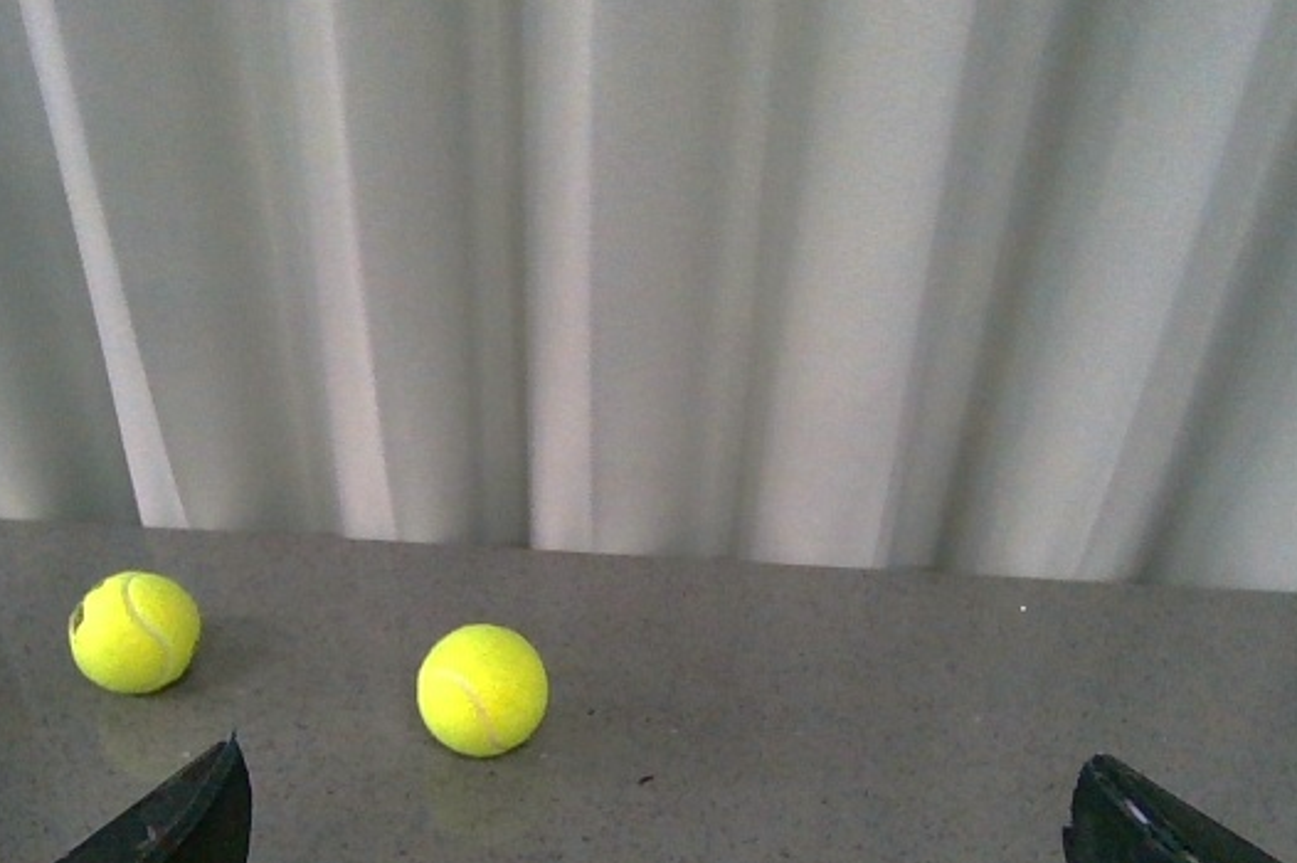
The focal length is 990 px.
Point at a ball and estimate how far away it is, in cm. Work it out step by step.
Position in the image: (482, 674)
Edges: (452, 632), (511, 749)
Apparent size = √((511 - 452)² + (749 - 632)²) = 131 px
True size ≈ 6.7 cm
Distance from the camera = focal length × true size / apparent size = 990 × 6.7 / 131 = 50.6 cm
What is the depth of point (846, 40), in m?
0.53
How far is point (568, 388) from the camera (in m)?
0.65
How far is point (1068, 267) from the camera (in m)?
0.60
